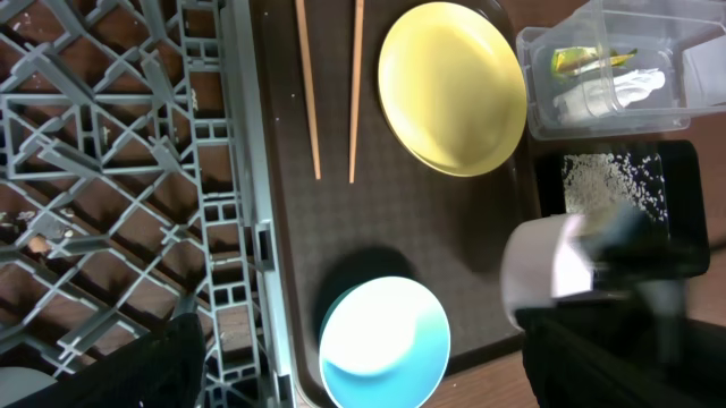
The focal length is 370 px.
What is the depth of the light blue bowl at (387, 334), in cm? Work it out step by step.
Physical size ≈ 11.4 cm
Edge pixels: (321, 342), (449, 342)
Apparent size = 449 - 321 = 128 px
Depth = focal length × physical size / apparent size = 370 × 11.4 / 128 = 33.0 cm
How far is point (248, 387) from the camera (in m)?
0.30
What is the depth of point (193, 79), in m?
0.30
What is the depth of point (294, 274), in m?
0.33
